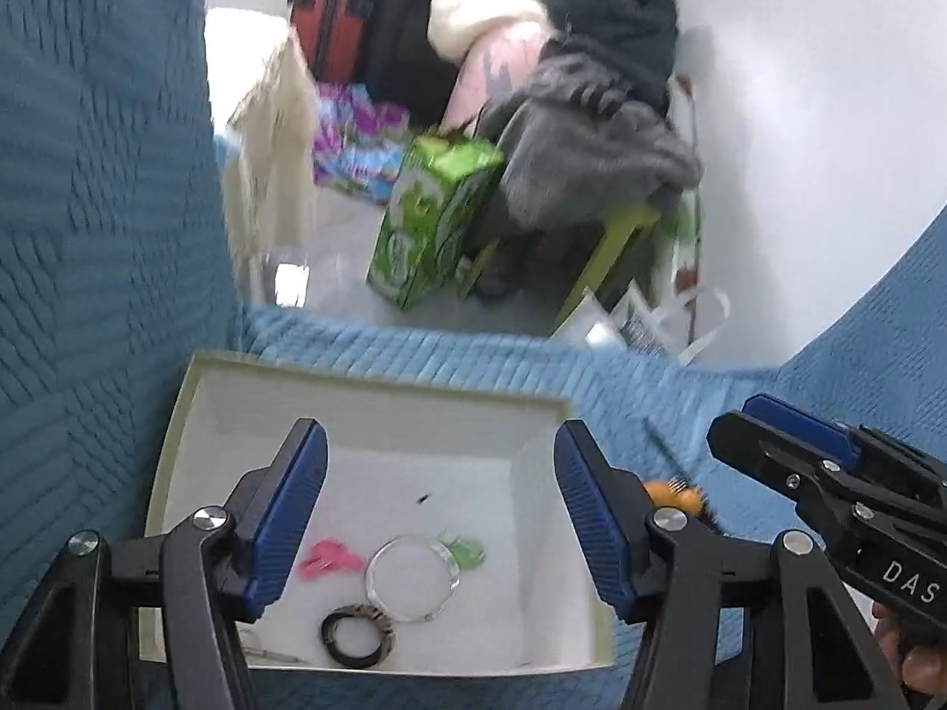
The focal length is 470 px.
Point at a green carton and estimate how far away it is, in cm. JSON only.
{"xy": [443, 186], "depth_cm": 78.6}
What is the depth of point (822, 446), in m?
0.13
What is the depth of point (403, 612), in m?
0.28
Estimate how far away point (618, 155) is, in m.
0.69
